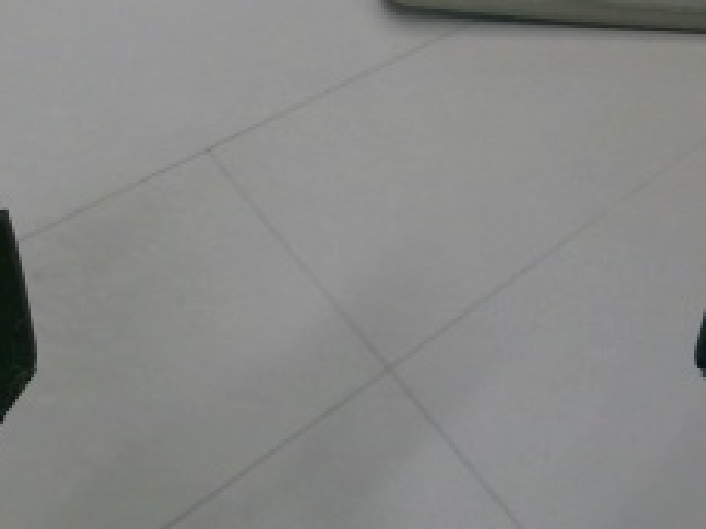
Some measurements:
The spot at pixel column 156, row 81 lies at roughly 0.230 m from the camera.
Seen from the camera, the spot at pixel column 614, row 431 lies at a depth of 0.190 m.
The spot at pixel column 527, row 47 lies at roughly 0.267 m from the camera.
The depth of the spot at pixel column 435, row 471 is 0.176 m.
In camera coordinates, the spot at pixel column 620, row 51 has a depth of 0.275 m.
